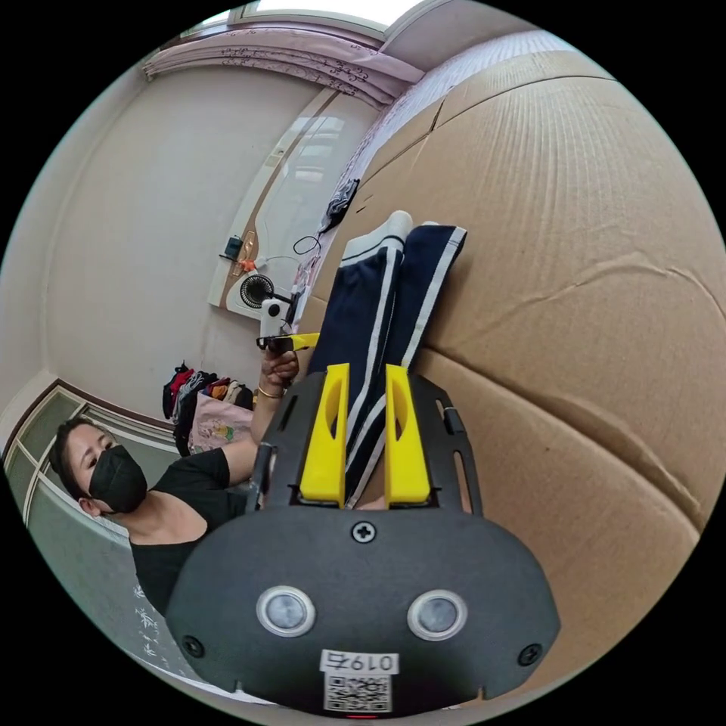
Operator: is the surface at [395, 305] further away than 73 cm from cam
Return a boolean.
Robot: False
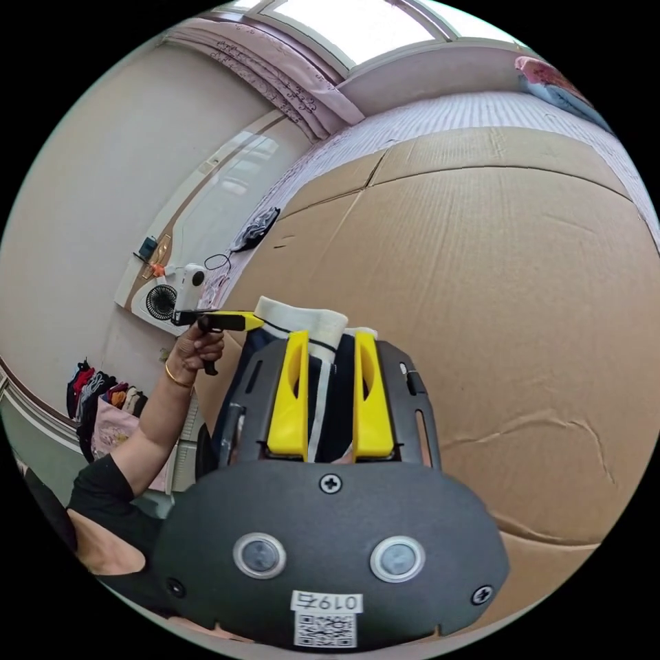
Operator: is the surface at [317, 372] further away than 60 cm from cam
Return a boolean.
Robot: False
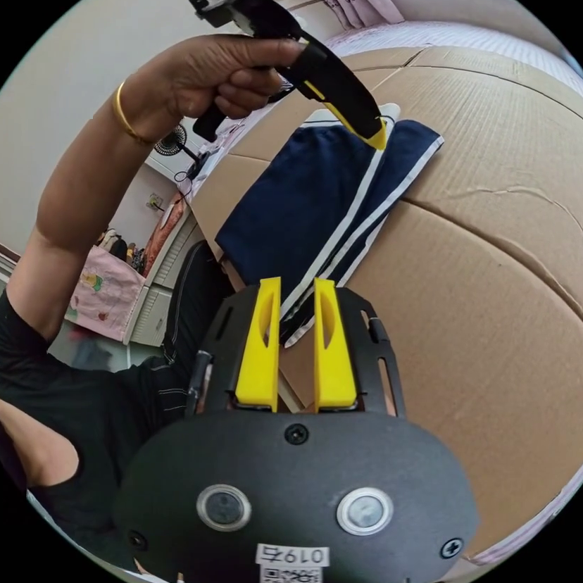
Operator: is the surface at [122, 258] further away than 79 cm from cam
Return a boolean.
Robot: True
